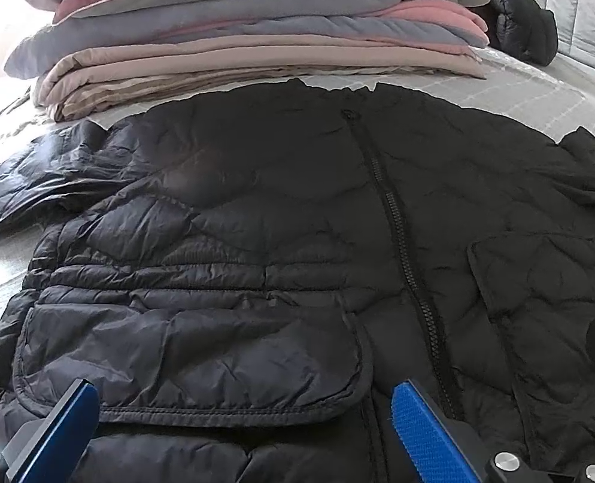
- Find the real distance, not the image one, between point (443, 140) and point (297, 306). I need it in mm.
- Approx. 291 millimeters.
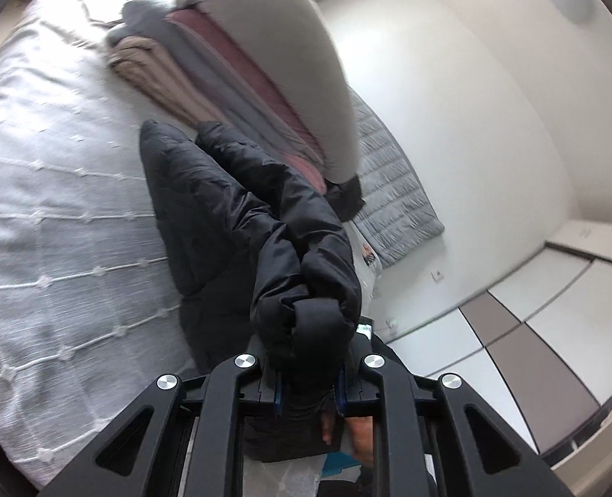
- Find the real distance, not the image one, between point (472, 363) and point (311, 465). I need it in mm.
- Approx. 1375 millimeters.
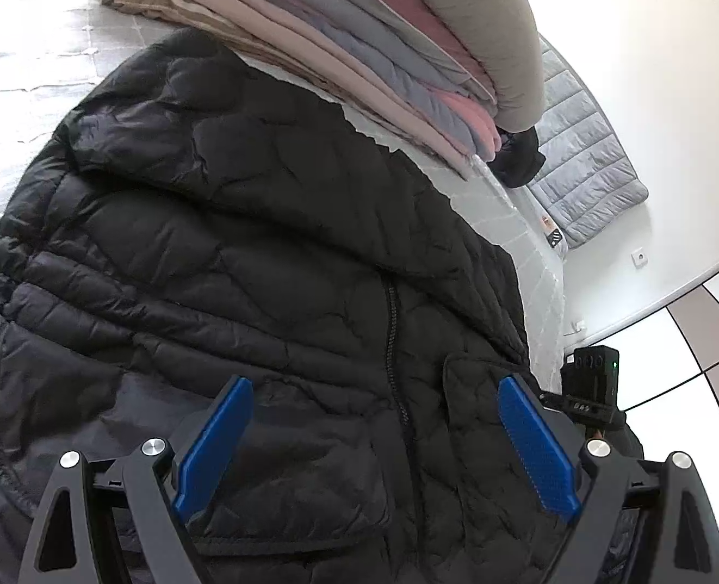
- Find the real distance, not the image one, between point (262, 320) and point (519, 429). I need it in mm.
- Approx. 148 millimeters.
